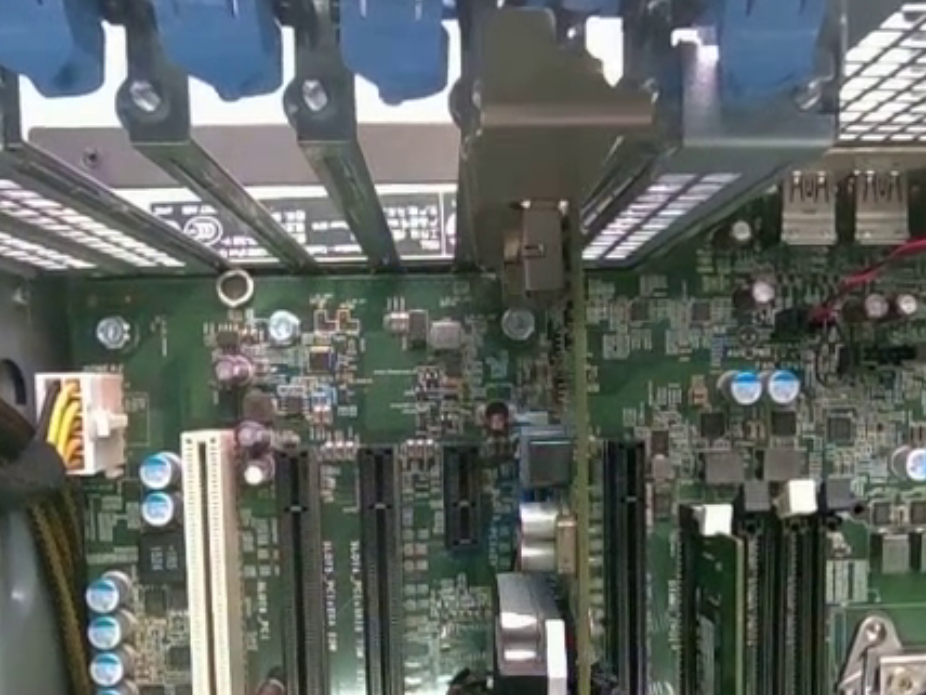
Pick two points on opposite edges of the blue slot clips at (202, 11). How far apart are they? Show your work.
Physical size: about 1.2 cm
Edges: (158, 19), (271, 0)
Size in the image = sqrt((271 - 158)^2 + (19 - 0)^2) = 115 px
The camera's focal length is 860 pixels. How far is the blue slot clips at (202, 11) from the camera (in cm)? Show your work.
Distance from the camera = focal length * physical size / size in the image = 860 * 1.2 / 115 = 9.0 cm
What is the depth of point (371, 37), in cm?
9.2
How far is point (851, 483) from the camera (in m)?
0.221
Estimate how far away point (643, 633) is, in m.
0.218
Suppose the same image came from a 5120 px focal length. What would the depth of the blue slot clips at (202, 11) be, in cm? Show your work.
Distance from the camera = focal length * physical size / size in the image = 5120 * 1.2 / 115 = 53.4 cm
